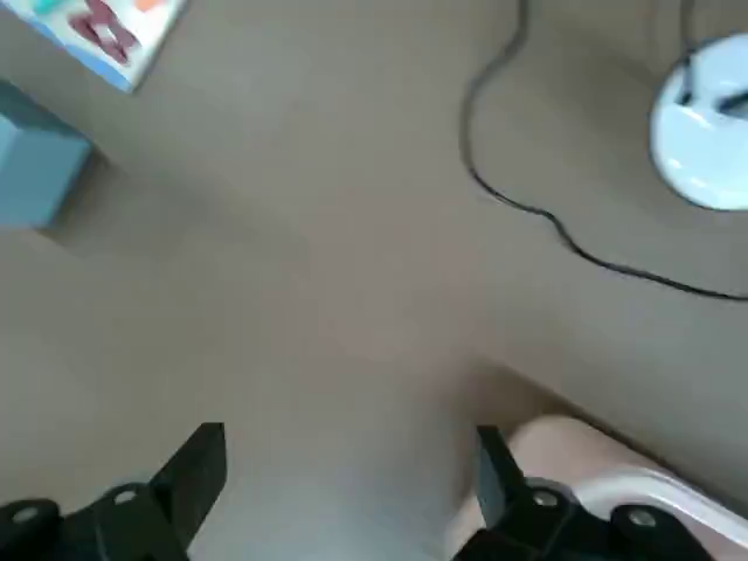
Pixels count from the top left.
How far is the block at (35, 175) laterally from where the fingertips are? Report lengths in m. Round it.
Answer: Left: 0.26 metres
What is the remaining forward travel for the fingers to reach the block at (35, 175)? Report lengths in m. Round it.
Answer: About 0.21 metres
